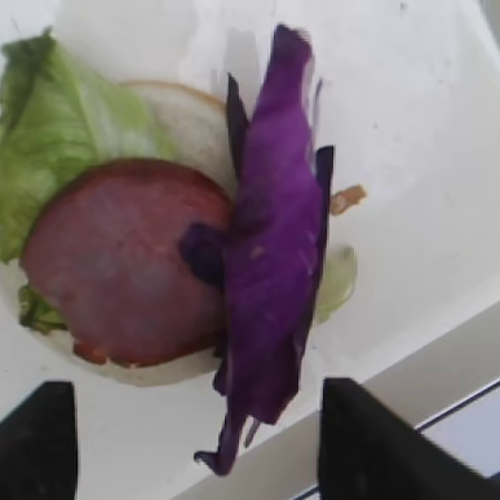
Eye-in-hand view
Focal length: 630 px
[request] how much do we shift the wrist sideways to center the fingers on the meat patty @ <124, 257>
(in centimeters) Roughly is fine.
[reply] left by 2
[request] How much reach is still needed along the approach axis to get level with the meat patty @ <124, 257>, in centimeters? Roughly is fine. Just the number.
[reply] 5
